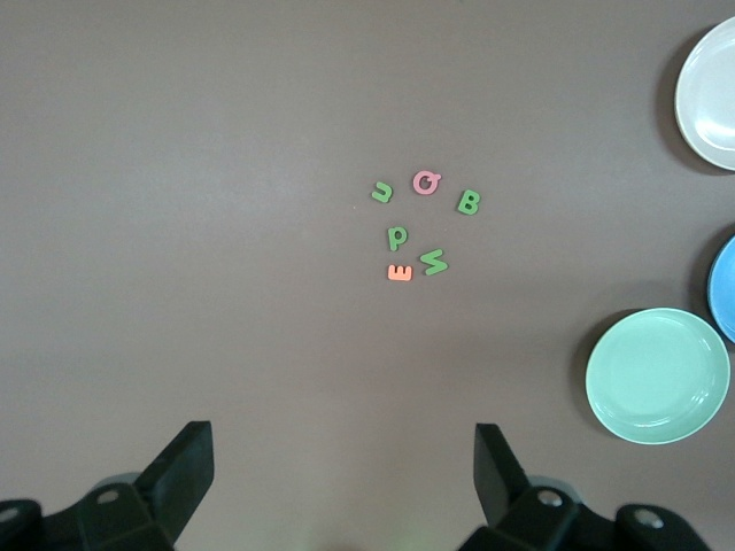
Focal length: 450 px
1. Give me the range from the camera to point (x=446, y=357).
64.7 centimetres.
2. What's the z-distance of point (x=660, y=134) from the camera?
60.1 centimetres.
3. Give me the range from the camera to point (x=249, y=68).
60.4 centimetres.
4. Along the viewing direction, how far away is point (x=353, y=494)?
67.7 centimetres.
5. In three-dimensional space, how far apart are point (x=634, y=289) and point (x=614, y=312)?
4.2 centimetres.
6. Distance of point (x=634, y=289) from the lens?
62.8 centimetres.
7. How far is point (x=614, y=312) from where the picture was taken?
63.3 centimetres.
